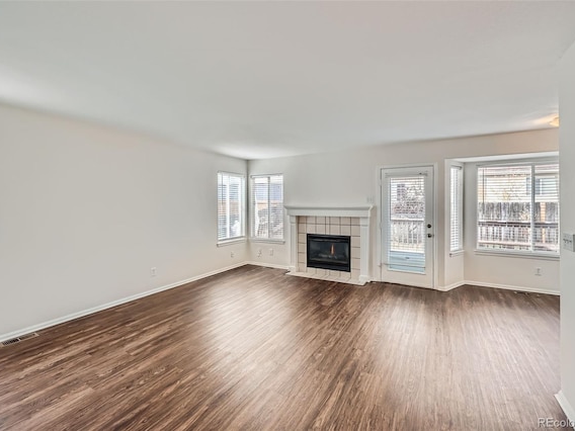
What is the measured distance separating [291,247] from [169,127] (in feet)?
10.8

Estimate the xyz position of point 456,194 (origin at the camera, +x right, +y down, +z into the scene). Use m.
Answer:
(2.83, -0.35, 4.94)

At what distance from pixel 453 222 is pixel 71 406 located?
17.4 ft

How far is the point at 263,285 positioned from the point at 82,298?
2574 millimetres

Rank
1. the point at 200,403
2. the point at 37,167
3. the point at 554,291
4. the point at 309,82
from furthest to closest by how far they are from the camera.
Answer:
the point at 554,291, the point at 37,167, the point at 309,82, the point at 200,403

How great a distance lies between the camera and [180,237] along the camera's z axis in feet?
16.1

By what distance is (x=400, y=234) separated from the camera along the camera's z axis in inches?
200

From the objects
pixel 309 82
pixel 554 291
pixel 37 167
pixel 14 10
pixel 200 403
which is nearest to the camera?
pixel 14 10

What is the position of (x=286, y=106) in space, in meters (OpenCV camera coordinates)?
(-0.01, -1.16, 3.06)

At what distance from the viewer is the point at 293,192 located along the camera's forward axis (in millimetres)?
6053

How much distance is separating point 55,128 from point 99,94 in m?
1.16

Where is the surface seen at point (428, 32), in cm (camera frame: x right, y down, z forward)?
(85, -110, 176)

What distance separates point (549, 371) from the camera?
2.45m

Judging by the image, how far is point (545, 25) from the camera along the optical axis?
173cm

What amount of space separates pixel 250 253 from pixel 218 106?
4.12m

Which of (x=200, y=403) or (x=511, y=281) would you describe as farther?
(x=511, y=281)

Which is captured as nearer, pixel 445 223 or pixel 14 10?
pixel 14 10

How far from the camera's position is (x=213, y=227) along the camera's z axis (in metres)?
5.61

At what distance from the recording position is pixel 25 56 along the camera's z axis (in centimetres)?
195

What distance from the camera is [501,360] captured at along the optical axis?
263cm

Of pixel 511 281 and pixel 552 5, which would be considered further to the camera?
pixel 511 281

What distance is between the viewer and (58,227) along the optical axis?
3.32 m

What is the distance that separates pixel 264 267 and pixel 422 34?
5181mm
